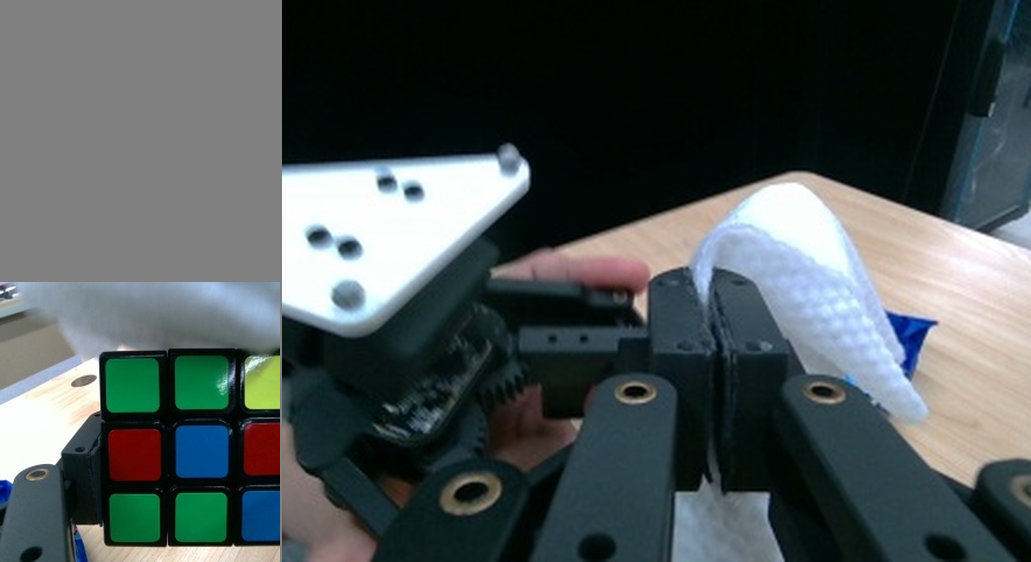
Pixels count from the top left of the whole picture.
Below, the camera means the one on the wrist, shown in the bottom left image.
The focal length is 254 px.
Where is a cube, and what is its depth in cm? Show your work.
Position in the image: (201, 449)
Edge pixels: (175, 450), (227, 450)
Apparent size = 227 − 175 = 52 px
Actual size ≈ 1.5 cm
Distance = focal length × actual size ÷ apparent size = 254 × 1.5 ÷ 52 = 7.3 cm
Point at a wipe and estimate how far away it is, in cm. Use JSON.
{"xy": [222, 322], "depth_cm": 7.7}
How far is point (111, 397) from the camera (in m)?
0.07
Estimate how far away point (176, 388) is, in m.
0.07
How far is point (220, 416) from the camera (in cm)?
7.5
